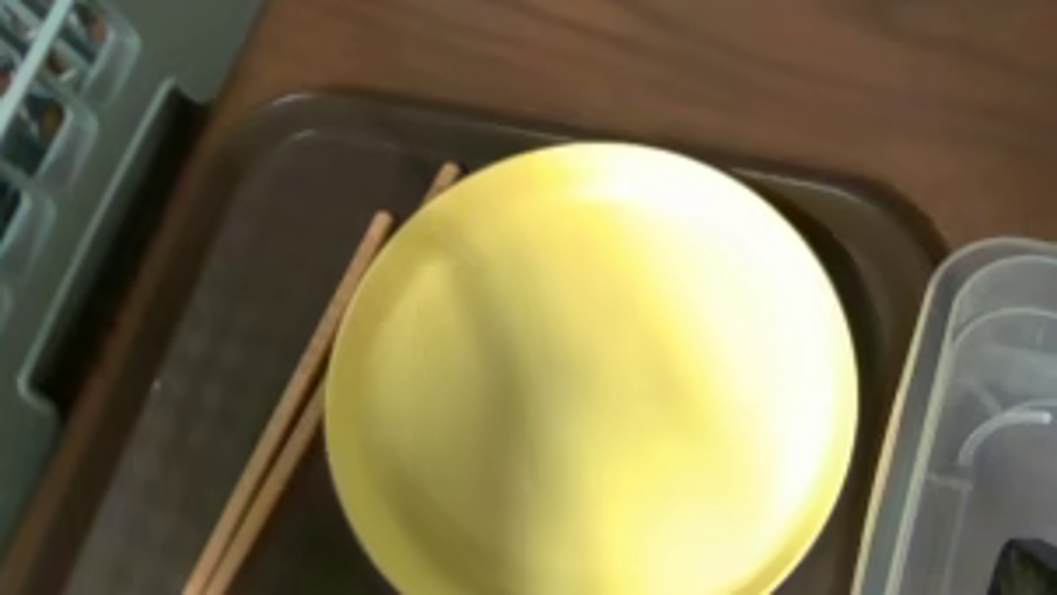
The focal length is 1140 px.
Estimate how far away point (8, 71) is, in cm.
57.0
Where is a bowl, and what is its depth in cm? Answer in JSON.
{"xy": [596, 351], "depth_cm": 41.4}
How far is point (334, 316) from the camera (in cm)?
45.5
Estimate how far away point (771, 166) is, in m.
0.426
